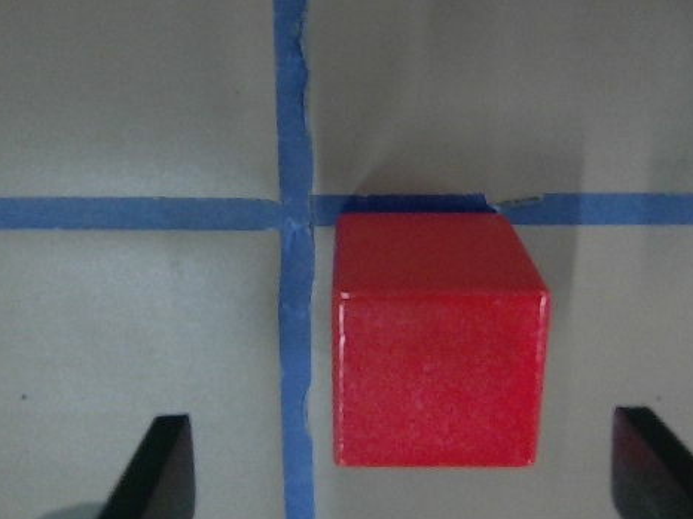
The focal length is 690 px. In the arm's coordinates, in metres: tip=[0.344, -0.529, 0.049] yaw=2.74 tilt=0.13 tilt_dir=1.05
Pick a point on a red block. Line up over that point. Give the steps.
Red block: at (440, 295)
Spot straight below the gripper: (396, 420)
Gap right in the picture: about 0.010 m
Gap up in the picture: about 0.032 m
Picture right, in the arm's axes = (cos(yaw), sin(yaw)) = (cos(2.74), sin(2.74)) = (-0.920, 0.391)
Picture up, in the arm's axes = (-sin(yaw), cos(yaw)) = (-0.391, -0.920)
Move = gap right * picture right + gap up * picture up = 0.010 * (-0.920, 0.391) + 0.032 * (-0.391, -0.920) = (-0.022, -0.026) m
New position = tip + move = (0.344, -0.529) + (-0.022, -0.026) = (0.322, -0.555) m
Distance to move = sqrt((-0.022)^2 + (-0.026)^2) = 0.034 m
Lined up to begin with (within 0.02 m)? 0.034 >= 0.02, so no
